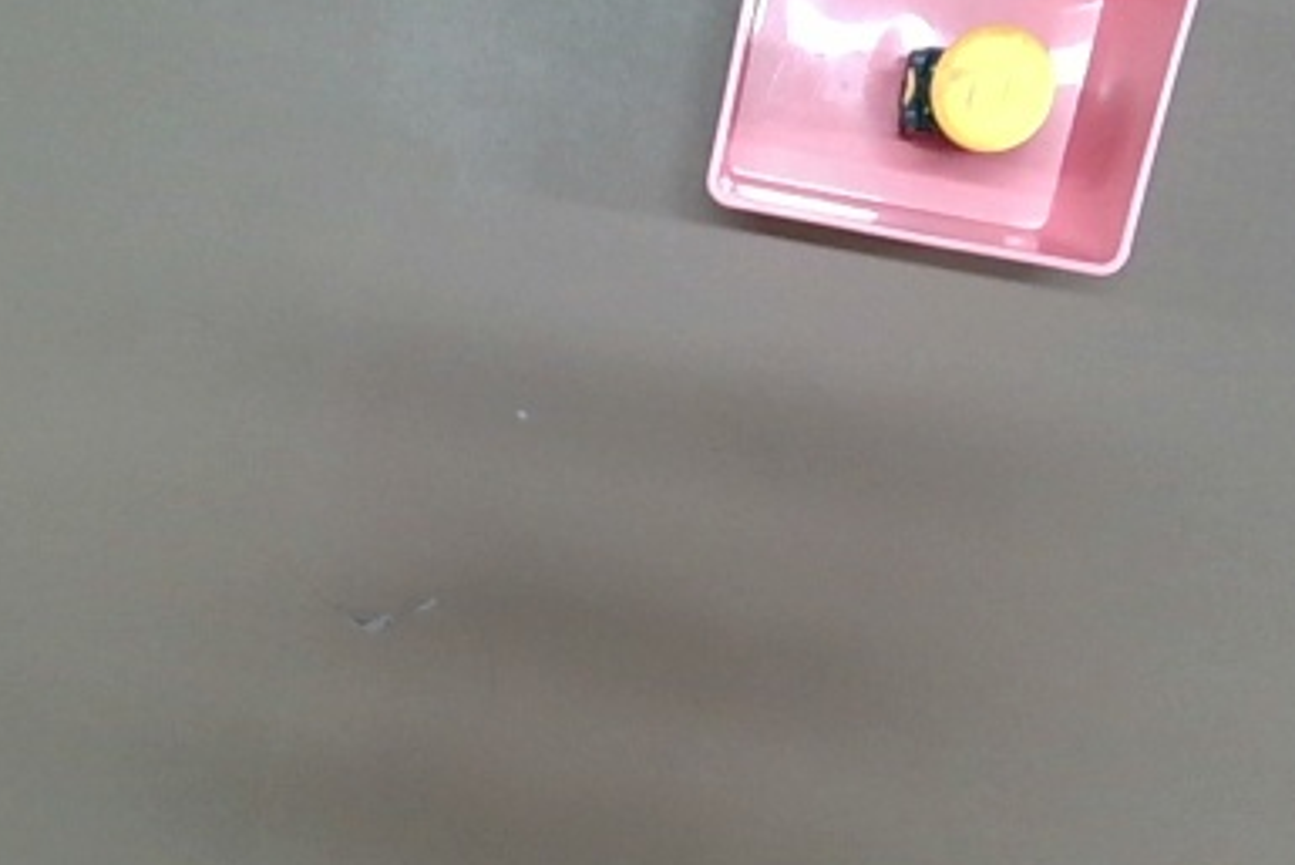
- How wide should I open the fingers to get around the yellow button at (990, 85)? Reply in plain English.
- Somewhere near 39 millimeters.
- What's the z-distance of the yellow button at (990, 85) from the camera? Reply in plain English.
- Estimated at 413 millimeters.
